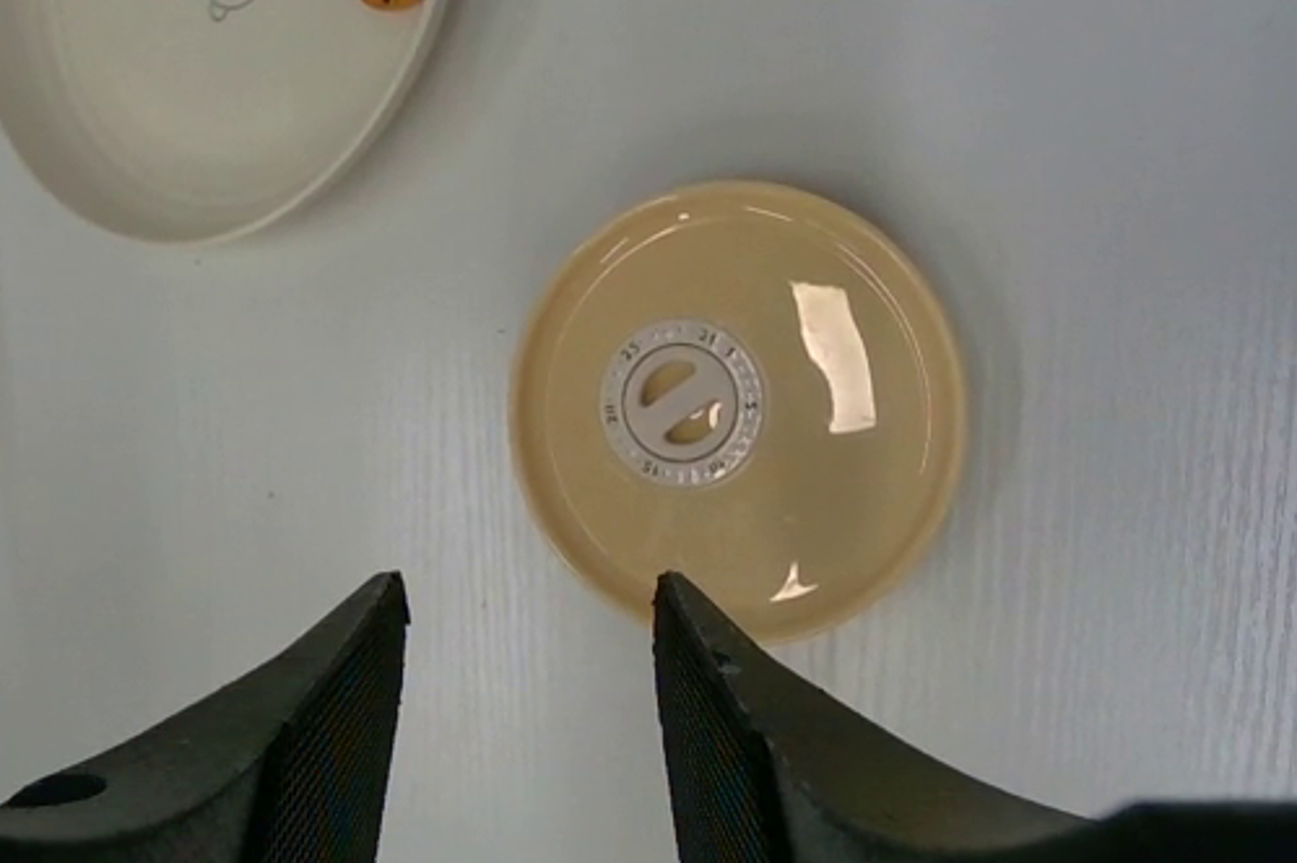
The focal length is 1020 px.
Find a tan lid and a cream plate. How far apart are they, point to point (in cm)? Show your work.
Tan lid: pixel (742, 404), depth: about 25.3 cm
Cream plate: pixel (136, 53), depth: about 34.1 cm
Difference in the image plane: about 22.4 cm
Depth difference = 34.1 - 25.3 = 8.8 cm
Straight-line distance = sqrt(difference in the image plane^2 + depth difference^2) = sqrt(22.4^2 + 8.8^2) = 24.1 cm
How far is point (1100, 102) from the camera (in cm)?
22.3
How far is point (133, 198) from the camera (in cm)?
33.6
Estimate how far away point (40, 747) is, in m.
0.397
